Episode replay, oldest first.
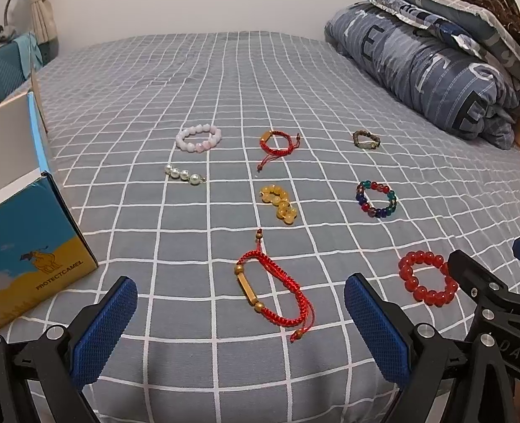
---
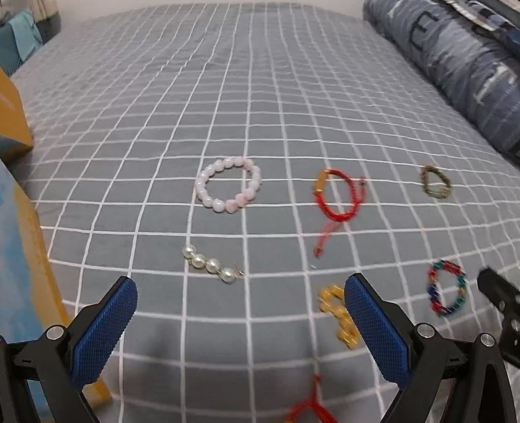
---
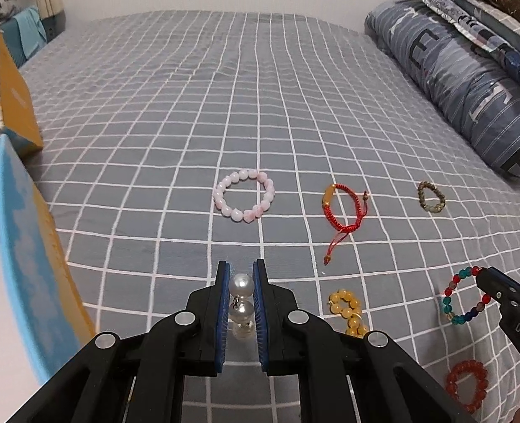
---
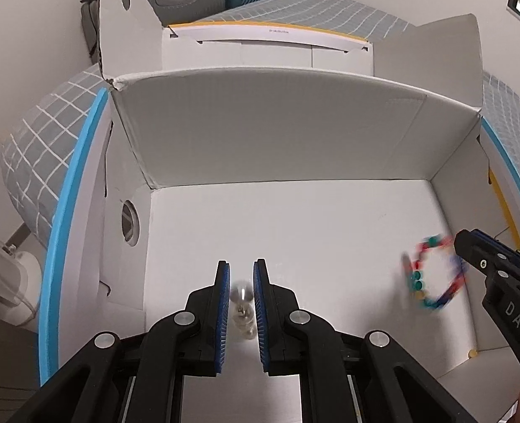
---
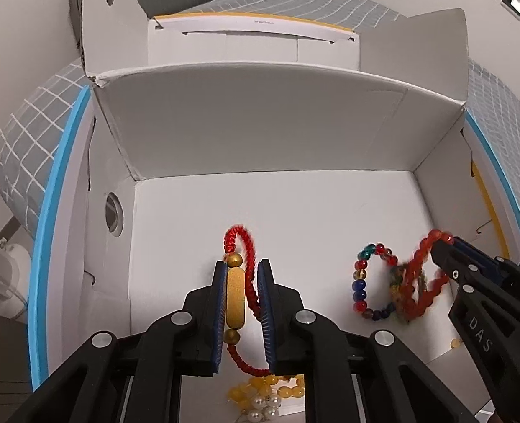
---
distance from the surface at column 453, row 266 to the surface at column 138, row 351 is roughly 17.5 cm
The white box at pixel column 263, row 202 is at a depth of 23.3 cm.
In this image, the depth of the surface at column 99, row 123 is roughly 14.0 cm.
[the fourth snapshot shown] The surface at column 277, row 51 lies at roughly 32.9 cm from the camera.
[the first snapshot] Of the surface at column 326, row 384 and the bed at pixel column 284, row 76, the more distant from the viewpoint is the bed at pixel column 284, row 76.
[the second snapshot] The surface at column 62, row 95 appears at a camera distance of 40.7 cm.
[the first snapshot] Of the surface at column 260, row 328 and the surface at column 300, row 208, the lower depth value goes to the surface at column 260, row 328.
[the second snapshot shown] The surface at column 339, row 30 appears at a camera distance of 71.7 cm.
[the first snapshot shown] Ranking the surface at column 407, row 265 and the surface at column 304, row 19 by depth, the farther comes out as the surface at column 304, row 19.
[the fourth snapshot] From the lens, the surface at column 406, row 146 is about 21.5 cm away.
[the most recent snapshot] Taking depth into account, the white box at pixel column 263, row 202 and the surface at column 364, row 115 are 11.9 cm apart.
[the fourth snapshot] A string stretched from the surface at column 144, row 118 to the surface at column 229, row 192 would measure 10.4 cm.
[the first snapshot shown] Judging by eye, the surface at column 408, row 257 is 23.6 cm from the camera.
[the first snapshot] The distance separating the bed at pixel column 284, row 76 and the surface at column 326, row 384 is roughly 77.1 cm.
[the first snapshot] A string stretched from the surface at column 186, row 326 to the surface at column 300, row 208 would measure 16.9 cm.
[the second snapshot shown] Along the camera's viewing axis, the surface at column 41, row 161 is 26.5 cm out.
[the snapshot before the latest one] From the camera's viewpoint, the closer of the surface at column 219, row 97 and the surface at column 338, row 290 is the surface at column 219, row 97.
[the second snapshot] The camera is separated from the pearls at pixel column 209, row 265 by 20.1 cm.
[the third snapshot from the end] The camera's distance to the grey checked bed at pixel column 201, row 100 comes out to 42.8 cm.
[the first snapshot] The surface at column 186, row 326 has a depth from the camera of 16.8 cm.
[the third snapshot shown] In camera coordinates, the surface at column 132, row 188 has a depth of 26.9 cm.
